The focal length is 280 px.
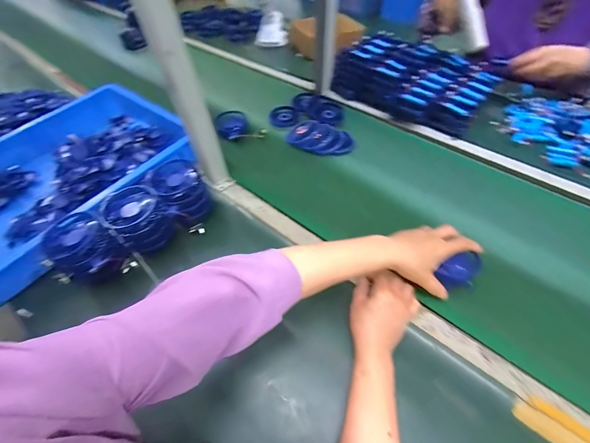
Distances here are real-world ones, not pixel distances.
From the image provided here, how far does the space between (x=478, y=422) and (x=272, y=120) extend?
737mm

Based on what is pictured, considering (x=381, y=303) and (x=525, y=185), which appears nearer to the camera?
(x=381, y=303)

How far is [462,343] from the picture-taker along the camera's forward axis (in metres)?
0.415

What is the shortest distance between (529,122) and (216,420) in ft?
2.870

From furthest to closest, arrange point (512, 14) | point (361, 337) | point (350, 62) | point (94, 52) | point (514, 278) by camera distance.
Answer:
point (94, 52)
point (512, 14)
point (350, 62)
point (514, 278)
point (361, 337)

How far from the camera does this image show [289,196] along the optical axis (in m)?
0.752

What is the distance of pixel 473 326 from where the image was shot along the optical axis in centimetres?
61.6

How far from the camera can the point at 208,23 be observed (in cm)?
109.8

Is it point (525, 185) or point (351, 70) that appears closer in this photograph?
point (525, 185)

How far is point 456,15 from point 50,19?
2220 mm

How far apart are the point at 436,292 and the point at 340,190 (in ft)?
1.202

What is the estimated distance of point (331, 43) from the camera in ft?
2.353

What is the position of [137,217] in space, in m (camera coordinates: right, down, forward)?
(-0.272, -0.008, 0.489)

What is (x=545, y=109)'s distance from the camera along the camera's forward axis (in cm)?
67.1

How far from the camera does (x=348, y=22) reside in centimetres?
90.3

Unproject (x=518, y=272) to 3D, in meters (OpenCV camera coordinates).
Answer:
(0.473, 0.107, 0.600)

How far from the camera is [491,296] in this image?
618 millimetres

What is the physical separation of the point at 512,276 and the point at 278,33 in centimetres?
99.9

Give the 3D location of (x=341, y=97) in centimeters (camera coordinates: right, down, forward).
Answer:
(12.7, -34.0, 77.6)

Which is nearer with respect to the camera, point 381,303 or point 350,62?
point 381,303

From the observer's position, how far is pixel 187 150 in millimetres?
587

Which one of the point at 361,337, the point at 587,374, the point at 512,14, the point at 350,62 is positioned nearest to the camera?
the point at 361,337

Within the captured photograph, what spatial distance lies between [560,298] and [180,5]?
59.37 inches
